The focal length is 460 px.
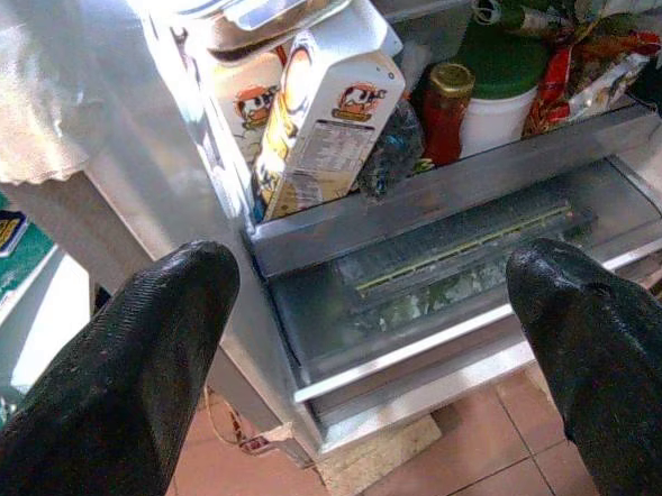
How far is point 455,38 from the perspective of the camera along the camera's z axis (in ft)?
1.255

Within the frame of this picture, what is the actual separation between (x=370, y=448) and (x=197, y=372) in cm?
68.7

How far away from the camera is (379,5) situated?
355 millimetres

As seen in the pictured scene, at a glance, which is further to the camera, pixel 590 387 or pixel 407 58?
pixel 407 58

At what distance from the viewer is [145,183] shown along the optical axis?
157mm

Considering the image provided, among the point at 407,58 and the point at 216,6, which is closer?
the point at 216,6

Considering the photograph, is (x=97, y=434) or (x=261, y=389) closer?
(x=97, y=434)

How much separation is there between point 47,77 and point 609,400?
0.433 ft

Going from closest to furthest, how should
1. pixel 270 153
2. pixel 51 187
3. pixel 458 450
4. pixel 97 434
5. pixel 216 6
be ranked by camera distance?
pixel 97 434 < pixel 51 187 < pixel 216 6 < pixel 270 153 < pixel 458 450

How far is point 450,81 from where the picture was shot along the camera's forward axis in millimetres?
367

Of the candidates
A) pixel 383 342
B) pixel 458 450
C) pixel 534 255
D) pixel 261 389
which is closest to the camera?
pixel 534 255

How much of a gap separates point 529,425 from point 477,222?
1.417 ft

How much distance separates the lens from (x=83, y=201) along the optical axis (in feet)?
0.448

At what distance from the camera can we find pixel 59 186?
12.9 centimetres

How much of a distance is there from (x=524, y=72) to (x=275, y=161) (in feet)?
0.771

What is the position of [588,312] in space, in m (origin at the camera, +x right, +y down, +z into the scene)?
(0.040, 0.010, 0.070)

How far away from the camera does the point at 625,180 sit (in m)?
0.536

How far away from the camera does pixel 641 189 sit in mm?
525

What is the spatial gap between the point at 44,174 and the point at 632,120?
52.4 centimetres

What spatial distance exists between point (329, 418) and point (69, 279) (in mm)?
380

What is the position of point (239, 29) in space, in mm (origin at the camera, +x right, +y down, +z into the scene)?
(-57, -137, 285)

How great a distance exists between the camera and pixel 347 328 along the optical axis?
47.0cm

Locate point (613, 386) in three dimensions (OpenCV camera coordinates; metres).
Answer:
(0.041, 0.020, 0.065)
